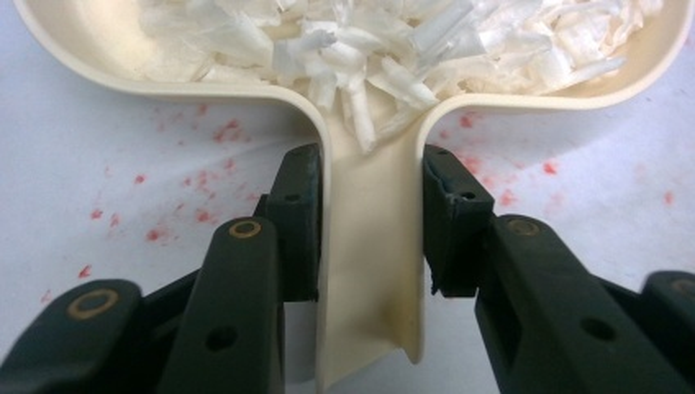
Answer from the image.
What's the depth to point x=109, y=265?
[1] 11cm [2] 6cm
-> 1
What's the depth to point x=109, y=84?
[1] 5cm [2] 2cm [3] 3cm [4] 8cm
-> 4
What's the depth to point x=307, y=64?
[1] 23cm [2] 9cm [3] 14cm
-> 2
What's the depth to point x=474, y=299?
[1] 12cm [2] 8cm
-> 1
